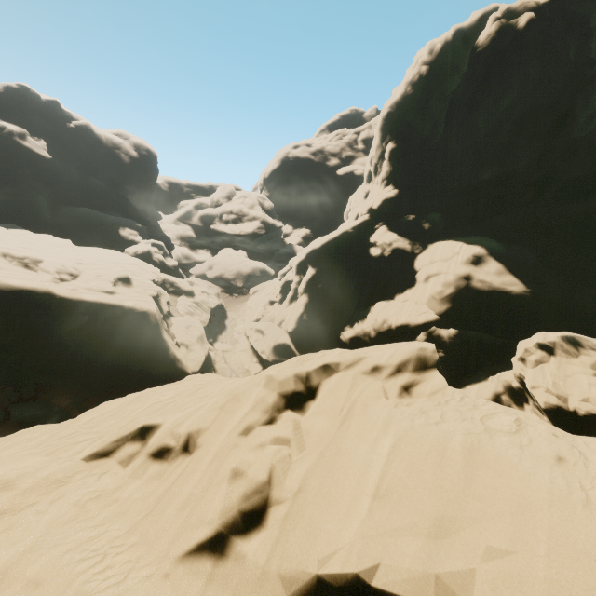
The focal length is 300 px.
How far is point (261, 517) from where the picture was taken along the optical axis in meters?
6.54

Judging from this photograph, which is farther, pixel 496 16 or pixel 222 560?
pixel 496 16

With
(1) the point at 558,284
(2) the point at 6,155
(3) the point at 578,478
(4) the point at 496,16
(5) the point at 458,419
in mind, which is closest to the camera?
(3) the point at 578,478

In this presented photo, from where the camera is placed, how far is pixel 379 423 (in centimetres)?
774

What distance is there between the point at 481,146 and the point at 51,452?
145 ft

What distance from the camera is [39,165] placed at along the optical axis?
175 ft

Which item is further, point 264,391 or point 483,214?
point 483,214

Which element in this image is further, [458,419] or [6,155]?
[6,155]

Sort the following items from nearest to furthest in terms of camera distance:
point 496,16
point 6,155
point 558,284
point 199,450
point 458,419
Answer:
point 458,419 → point 199,450 → point 558,284 → point 496,16 → point 6,155

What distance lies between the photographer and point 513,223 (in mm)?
32188

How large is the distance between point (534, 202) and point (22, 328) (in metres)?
53.4

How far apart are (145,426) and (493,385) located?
23.2m

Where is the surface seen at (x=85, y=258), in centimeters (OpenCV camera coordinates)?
(-2615, -486, 3662)

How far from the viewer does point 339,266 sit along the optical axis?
3634 centimetres

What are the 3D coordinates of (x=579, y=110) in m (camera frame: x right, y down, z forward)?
(29.72, -19.80, 31.44)

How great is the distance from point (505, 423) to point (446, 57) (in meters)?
41.1

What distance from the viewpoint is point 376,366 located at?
9586 mm

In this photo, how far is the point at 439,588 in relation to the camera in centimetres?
451

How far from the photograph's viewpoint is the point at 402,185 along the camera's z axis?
1483 inches

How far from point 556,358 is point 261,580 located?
21.0 m

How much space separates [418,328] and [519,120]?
2527cm

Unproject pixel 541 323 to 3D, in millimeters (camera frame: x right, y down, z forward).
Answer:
(21132, 2222, 25859)

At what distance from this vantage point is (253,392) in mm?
8828
